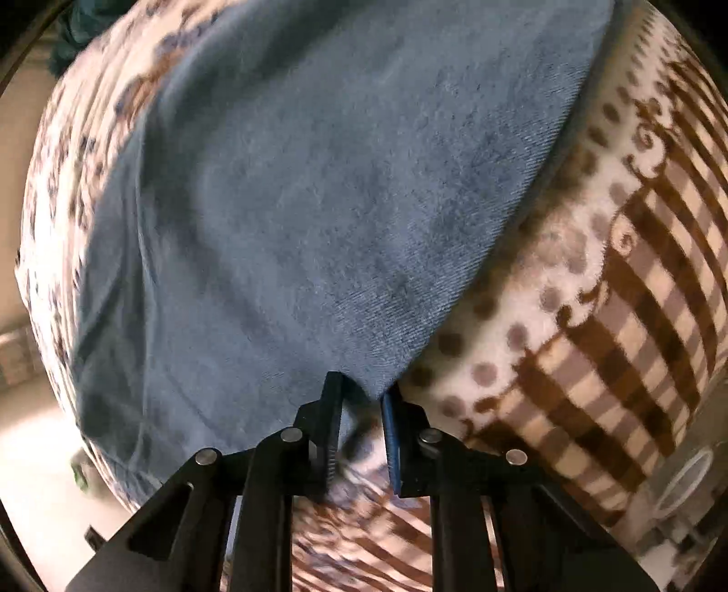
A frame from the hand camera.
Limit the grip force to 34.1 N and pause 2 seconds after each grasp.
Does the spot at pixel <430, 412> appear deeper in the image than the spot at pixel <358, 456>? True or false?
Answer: False.
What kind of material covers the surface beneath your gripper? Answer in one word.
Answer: Fabric
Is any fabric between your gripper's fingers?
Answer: Yes, blue-grey fabric.
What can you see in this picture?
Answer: Two black gripper fingers are at the edge of a piece of blue-grey cloth lying on a brown and cream patterned fabric.
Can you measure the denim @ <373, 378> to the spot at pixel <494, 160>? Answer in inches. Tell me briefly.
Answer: Just about 3.4 inches.
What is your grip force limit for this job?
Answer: 34.1 N
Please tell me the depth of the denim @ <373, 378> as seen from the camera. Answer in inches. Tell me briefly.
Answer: Approximately 4.0 inches.
